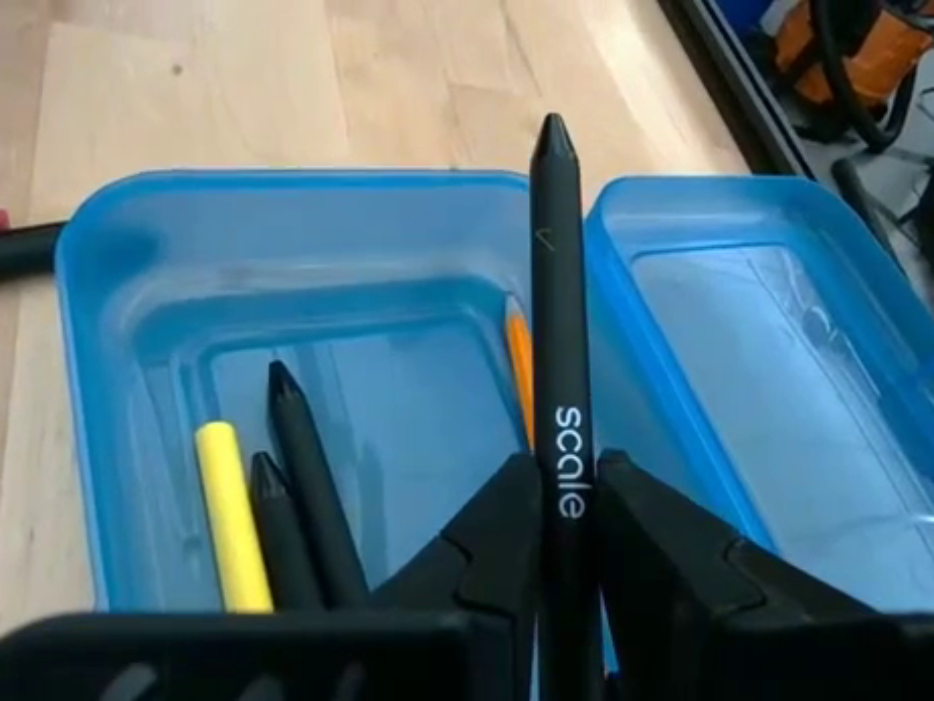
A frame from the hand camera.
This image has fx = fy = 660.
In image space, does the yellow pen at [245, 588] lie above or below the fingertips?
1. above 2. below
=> 2.
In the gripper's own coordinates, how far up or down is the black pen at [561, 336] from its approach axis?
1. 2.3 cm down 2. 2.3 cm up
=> 2.
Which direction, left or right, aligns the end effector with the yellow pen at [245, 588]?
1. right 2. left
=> 2.
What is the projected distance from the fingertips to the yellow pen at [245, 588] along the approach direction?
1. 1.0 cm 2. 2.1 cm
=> 2.
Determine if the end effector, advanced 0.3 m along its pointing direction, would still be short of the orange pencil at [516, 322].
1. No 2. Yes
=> 1.
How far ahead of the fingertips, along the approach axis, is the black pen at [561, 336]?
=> 0.5 cm
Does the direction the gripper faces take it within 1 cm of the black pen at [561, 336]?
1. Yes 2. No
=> 2.
